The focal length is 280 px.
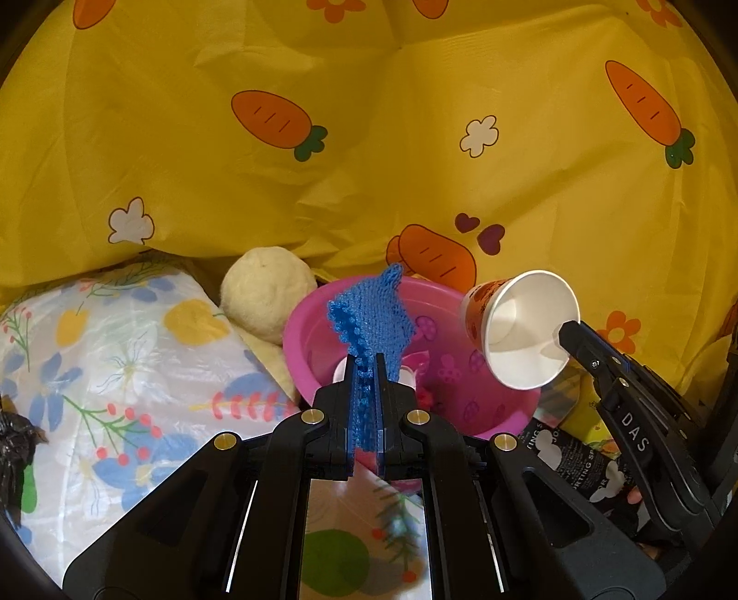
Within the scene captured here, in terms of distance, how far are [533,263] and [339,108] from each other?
1.269 ft

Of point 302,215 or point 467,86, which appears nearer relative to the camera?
point 467,86

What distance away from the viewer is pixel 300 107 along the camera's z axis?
35.1 centimetres

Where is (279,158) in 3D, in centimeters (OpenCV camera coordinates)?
(-13.7, -21.7, 39.8)

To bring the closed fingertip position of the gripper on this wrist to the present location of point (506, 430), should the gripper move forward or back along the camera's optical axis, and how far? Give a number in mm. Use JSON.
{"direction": "forward", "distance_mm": 34}

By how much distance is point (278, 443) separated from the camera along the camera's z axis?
64 mm

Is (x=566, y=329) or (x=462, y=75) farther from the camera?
(x=462, y=75)

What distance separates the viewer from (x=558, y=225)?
0.316 meters

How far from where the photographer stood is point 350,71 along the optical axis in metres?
0.342

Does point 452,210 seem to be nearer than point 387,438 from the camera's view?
No

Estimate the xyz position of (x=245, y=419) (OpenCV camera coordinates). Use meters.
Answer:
(-0.105, 0.110, 0.213)

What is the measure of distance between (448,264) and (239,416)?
38.2 centimetres

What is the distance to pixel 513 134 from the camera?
11.66 inches

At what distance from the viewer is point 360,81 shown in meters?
0.362

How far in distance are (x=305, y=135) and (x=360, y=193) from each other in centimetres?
14.8

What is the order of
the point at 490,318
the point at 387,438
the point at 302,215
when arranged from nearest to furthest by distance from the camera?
the point at 387,438, the point at 490,318, the point at 302,215

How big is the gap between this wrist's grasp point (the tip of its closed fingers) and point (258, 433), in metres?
0.145

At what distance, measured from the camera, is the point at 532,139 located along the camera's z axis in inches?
11.17

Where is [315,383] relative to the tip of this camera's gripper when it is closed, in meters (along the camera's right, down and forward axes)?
(-0.034, 0.027, 0.055)

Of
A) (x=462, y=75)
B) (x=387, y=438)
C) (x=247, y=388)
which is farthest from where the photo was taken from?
(x=462, y=75)

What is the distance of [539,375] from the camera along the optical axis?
0.512ft

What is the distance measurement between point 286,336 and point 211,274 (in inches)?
10.01

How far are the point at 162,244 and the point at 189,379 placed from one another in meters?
0.181

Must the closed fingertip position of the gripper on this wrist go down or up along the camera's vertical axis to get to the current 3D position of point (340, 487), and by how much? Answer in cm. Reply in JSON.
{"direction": "down", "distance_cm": 11.7}

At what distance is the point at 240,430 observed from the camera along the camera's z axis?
0.203 meters

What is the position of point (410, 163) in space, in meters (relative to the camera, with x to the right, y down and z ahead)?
(0.072, -0.211, 0.416)

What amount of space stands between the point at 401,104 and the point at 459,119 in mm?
107
